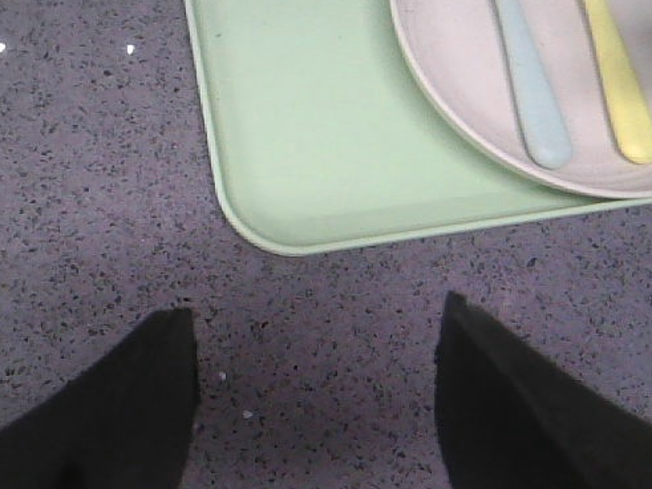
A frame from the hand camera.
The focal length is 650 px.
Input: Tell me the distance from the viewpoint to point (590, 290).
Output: 30.6 cm
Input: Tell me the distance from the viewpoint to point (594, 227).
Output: 31.8 cm
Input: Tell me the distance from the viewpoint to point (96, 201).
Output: 27.5 cm
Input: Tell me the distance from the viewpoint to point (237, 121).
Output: 29.8 cm
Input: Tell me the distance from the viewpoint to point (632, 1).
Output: 36.0 cm
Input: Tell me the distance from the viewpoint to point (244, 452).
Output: 25.7 cm
